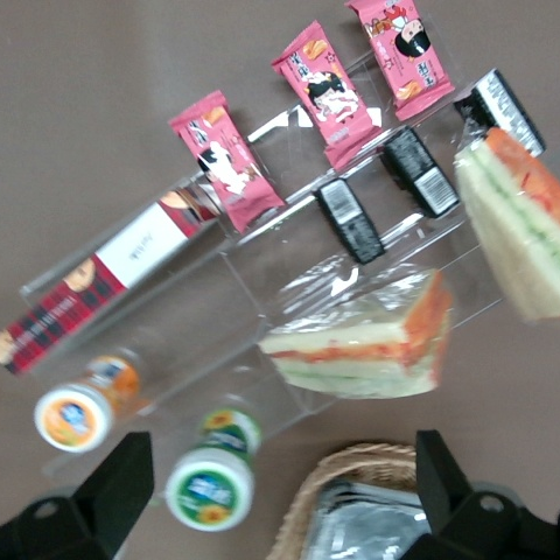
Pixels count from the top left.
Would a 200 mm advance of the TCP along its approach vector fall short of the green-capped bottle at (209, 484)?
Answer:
no
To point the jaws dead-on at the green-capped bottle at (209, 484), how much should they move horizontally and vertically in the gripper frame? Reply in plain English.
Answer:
63 mm to the left and 102 mm down, then it's aligned.
